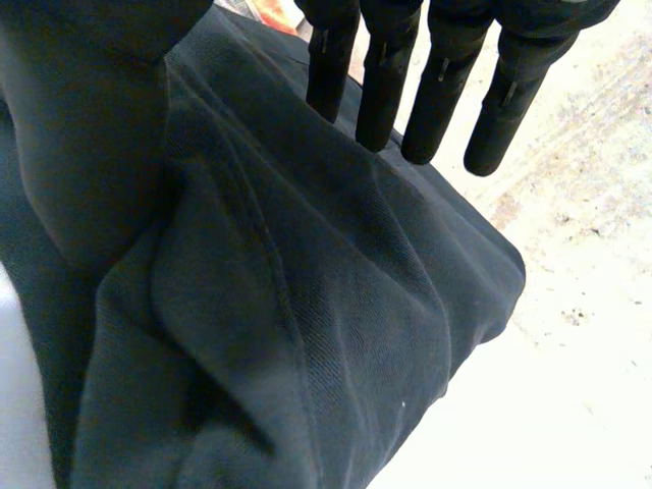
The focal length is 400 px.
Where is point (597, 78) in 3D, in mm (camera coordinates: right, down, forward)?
(395, -233, 571)

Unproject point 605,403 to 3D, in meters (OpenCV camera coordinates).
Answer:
(0.374, 0.215, 0.525)

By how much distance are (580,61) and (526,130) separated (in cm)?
11.8

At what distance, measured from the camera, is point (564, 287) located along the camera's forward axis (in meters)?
0.56

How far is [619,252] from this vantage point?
0.54 m

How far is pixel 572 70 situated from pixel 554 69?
2.3 cm

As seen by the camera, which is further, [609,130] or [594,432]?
[609,130]

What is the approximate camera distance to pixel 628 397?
1.685 feet

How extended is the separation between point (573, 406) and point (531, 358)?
0.07m

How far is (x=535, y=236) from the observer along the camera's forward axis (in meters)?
0.59

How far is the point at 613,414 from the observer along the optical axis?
1.705ft

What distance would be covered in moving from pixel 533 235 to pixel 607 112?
198 mm

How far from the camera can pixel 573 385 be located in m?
0.55

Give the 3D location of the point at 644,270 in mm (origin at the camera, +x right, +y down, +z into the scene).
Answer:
(420, 38, 519)

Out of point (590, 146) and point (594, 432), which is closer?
point (594, 432)

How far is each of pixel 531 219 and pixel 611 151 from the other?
0.448 ft

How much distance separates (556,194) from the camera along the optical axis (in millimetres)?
583

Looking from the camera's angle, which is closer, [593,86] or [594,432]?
[594,432]

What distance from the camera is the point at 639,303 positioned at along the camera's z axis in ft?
1.70

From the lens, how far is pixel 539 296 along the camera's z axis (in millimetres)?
581

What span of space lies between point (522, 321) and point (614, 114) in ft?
1.04
